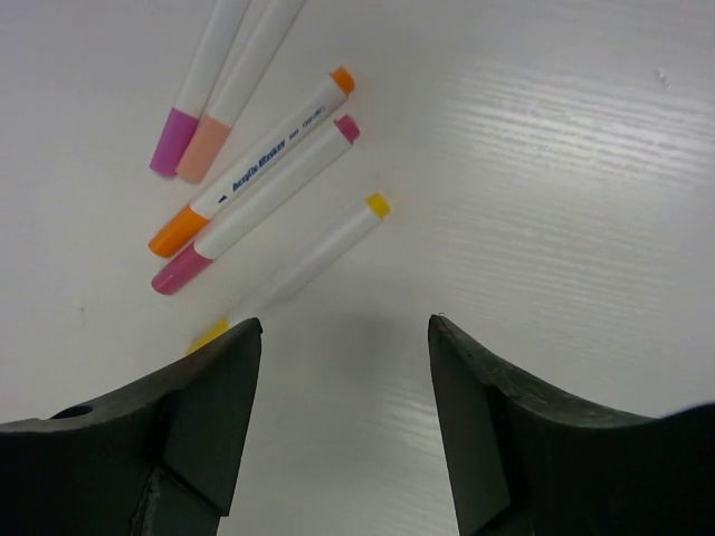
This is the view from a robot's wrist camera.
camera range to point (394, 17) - 18 cm
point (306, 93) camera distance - 19 cm
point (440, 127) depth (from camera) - 18 cm
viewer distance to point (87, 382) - 23 cm
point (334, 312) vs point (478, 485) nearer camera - Point (478, 485)
